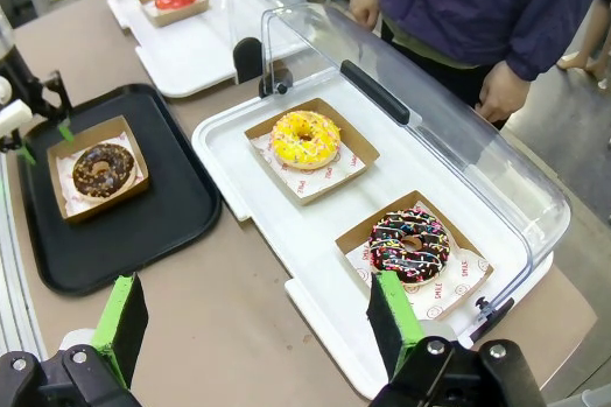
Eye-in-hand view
Depth-wise, which is further back, the sprinkled donut at pixel [408, 240] or the yellow donut at pixel [304, 135]?
=> The yellow donut
From the camera, how far is the black tray at pixel [79, 257]? (in cm)
=> 52.5 cm
the yellow donut at pixel [304, 135] how wide
(in cm)
=> 9.1 cm
